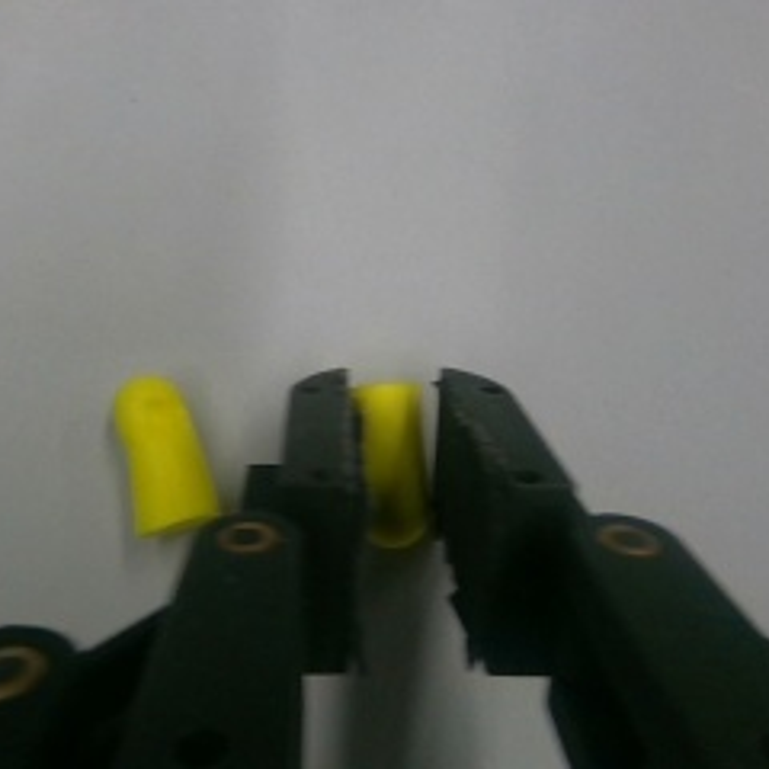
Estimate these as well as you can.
Edge to edge, how wide is the small yellow foam plug at x=174, y=498? In centimeters, please. Digits only.
1.1
Let me know the depth of the small yellow foam plug at x=174, y=498. In centimeters, please. Digits only.
10.2
Can you estimate how long the small yellow foam plug at x=174, y=498 is? In centimeters, please. Digits only.
2.5
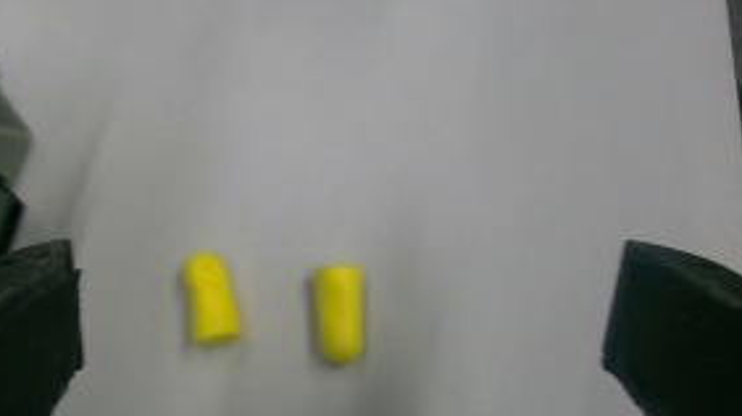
Let me know the depth of the small yellow foam plug at x=217, y=325. In centimeters, please. Digits only.
14.3
